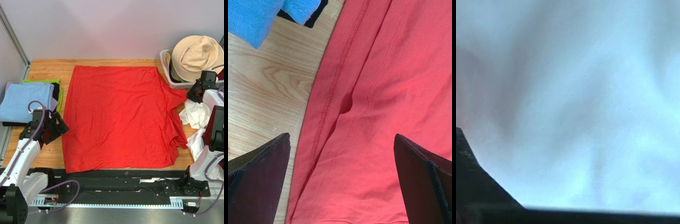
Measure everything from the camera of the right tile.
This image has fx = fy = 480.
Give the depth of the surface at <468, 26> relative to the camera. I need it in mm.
About 152 mm
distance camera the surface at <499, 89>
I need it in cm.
About 15.5 cm
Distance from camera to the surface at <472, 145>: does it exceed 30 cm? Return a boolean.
False
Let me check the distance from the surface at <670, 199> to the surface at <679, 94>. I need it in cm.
About 3.3 cm
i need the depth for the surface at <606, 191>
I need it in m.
About 0.158 m
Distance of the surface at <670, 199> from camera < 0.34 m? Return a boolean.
True
